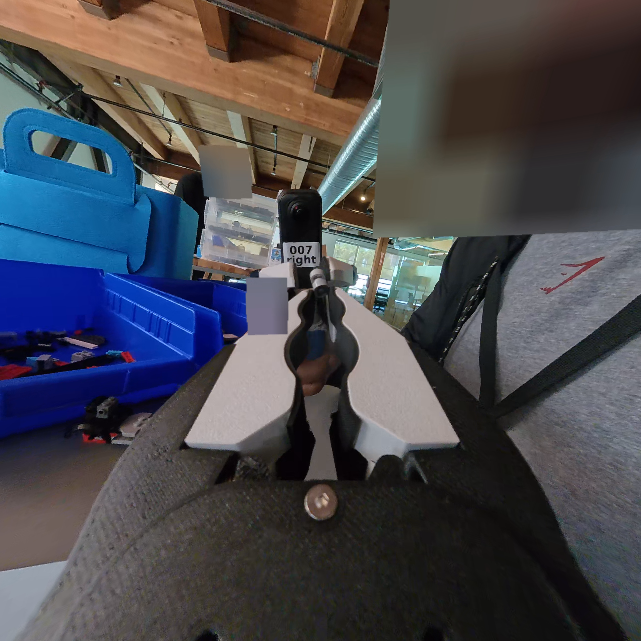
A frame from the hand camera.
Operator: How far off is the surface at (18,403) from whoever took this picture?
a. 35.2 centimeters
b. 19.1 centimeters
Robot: b.
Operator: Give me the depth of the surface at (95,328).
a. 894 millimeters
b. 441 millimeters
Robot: b.
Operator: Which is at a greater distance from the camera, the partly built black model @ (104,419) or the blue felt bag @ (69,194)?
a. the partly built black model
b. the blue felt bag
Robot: b.
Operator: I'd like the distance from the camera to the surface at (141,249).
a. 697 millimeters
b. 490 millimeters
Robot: b.
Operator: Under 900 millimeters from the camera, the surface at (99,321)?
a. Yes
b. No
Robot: a.
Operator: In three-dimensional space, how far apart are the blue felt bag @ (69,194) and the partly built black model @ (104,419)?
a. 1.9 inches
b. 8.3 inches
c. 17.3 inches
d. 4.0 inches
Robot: c.
